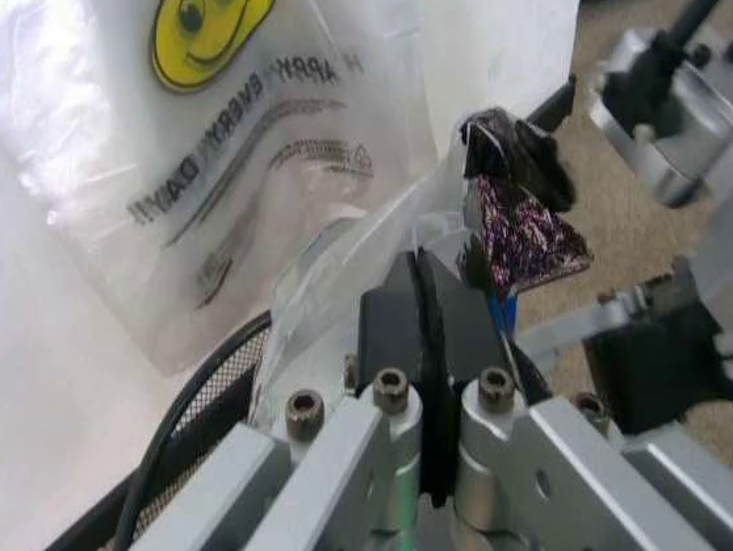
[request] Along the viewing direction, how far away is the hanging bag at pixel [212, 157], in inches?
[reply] 13.0in
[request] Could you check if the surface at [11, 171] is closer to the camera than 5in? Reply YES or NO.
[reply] NO
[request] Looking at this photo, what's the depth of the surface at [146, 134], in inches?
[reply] 11.4in
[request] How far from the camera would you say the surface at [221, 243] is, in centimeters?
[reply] 35.7cm
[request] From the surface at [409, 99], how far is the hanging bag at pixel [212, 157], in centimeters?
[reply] 15.6cm
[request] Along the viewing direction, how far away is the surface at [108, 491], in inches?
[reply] 19.1in
